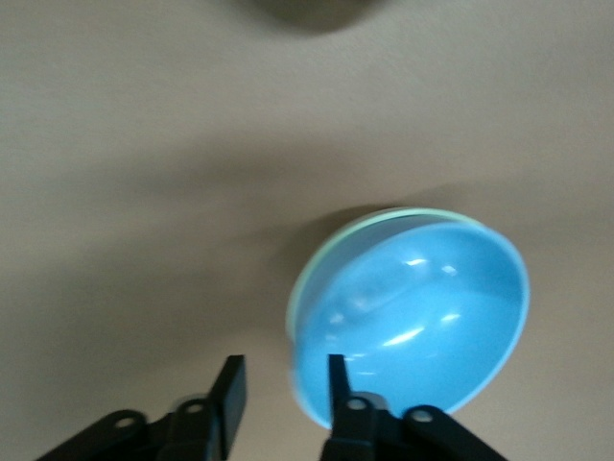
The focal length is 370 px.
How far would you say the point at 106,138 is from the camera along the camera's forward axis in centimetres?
22.2

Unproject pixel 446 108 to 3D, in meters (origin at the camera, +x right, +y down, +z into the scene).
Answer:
(0.081, -0.075, 0.220)

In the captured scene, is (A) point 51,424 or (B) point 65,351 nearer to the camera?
(B) point 65,351

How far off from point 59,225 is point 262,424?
21.9 centimetres

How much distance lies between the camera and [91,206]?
237 mm

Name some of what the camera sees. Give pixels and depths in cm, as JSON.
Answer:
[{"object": "sky-blue bowl", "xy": [422, 306], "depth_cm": 24.4}]

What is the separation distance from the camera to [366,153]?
229 millimetres

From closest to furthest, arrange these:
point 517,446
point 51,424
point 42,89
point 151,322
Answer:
point 42,89
point 151,322
point 51,424
point 517,446

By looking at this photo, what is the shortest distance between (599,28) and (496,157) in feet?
0.275

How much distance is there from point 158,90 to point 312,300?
148 millimetres

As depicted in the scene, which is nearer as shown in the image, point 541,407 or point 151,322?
point 151,322

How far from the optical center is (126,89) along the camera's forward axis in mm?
212

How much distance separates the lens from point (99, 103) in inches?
8.43

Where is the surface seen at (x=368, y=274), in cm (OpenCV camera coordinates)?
(3.8, 2.5, 23.8)

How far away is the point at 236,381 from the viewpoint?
144mm

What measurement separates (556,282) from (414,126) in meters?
0.158

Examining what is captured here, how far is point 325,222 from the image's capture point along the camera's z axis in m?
0.245

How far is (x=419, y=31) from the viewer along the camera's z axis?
0.670 ft
